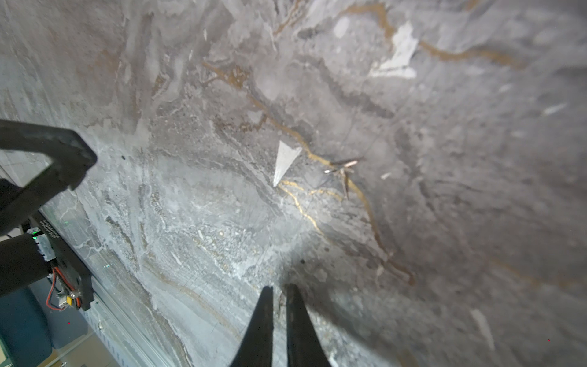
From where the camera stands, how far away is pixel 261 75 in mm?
82

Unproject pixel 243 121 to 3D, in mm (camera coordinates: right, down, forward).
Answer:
(-17, -24, 91)

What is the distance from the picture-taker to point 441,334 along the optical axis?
7.3 cm

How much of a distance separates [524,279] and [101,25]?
220 millimetres

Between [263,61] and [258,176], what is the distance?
0.04 meters

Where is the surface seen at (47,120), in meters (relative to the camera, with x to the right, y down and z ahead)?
(-0.229, -0.055, 0.200)

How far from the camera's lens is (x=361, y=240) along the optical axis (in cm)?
7.8

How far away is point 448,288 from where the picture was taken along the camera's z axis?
68mm

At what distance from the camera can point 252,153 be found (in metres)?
0.09

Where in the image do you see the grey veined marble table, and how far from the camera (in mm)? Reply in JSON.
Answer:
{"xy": [191, 223], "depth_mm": 127}

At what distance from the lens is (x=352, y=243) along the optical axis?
3.16 inches

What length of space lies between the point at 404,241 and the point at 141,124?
150 mm

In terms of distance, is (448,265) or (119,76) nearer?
(448,265)

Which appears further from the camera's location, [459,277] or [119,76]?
[119,76]

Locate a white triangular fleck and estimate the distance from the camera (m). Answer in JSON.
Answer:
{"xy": [285, 160], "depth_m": 0.086}

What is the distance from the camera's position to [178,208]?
130 millimetres

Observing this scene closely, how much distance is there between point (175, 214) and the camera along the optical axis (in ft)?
0.44

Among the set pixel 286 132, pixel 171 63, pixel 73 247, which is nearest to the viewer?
pixel 286 132

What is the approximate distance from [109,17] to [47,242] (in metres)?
0.30
